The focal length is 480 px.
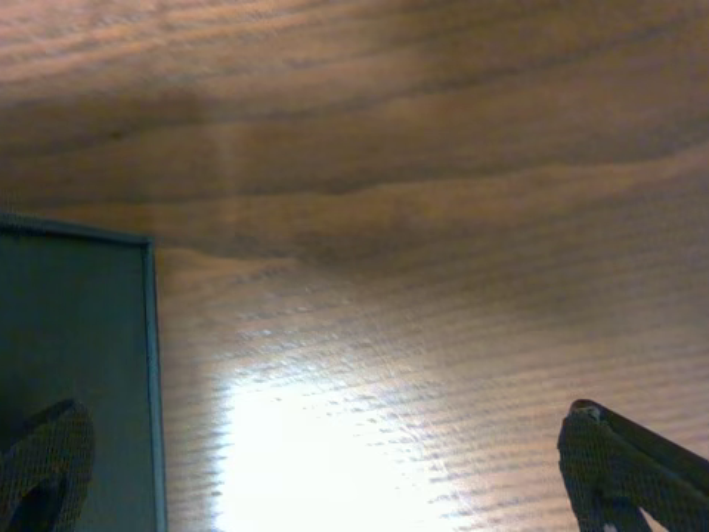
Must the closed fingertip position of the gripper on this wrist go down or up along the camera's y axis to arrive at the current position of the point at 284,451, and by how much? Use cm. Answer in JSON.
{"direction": "down", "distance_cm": 2.6}

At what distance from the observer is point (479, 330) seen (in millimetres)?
155

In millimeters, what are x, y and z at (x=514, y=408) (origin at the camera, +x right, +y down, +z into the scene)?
(51, 45, 155)

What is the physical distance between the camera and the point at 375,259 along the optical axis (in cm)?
15.5

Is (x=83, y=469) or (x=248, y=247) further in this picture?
(x=248, y=247)

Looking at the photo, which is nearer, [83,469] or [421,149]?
[83,469]

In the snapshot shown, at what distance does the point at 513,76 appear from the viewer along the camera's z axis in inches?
6.12

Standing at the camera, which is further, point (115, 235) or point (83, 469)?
point (115, 235)

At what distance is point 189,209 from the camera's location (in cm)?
15.4

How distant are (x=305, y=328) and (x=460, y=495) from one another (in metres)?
0.073

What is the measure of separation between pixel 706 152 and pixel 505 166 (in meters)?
0.062

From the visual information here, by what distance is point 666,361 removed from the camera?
15.6 cm

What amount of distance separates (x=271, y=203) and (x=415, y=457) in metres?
0.094

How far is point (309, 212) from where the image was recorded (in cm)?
15.5

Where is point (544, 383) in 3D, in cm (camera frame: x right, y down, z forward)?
(6.0, 3.7, 15.5)

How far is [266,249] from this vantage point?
0.155 meters

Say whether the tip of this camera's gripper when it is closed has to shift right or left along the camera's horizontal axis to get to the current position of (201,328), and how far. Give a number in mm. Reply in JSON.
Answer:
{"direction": "left", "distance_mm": 44}

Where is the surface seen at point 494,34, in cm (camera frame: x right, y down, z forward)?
(4.5, -7.4, 15.5)

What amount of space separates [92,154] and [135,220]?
1.06 inches

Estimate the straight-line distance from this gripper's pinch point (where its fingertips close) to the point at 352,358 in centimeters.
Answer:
6.0

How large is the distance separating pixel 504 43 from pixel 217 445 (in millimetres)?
160

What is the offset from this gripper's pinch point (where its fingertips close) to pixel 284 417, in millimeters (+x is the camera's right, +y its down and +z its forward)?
(-17, 15, 60)

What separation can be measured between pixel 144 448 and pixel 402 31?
154 mm

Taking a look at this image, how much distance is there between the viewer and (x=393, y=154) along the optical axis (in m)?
0.155

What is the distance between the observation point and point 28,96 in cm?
15.4
